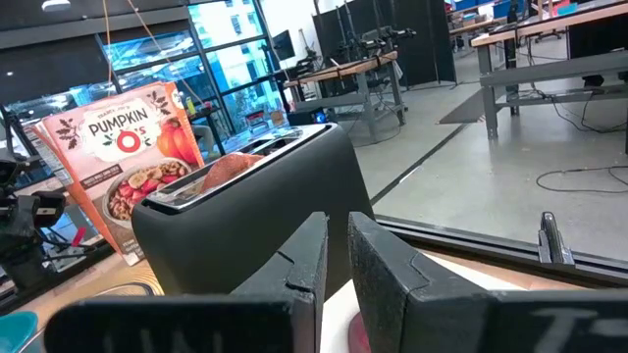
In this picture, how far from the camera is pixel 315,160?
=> The depth is 0.32 m.
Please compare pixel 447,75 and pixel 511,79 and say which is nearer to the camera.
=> Pixel 511,79 is closest.
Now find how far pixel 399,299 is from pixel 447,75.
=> Looks like 5.83 m.
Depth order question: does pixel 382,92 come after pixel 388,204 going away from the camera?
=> Yes.
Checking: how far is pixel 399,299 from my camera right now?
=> Close to 0.06 m.
